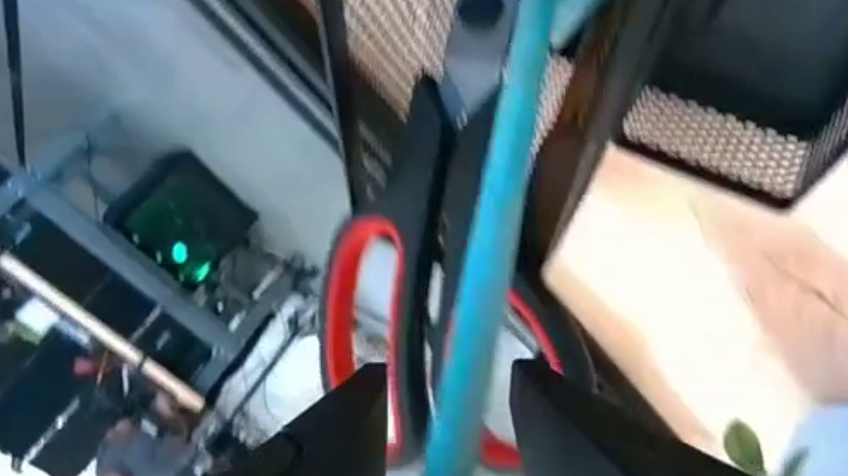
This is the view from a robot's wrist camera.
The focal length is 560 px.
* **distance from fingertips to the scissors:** 6.1 cm.
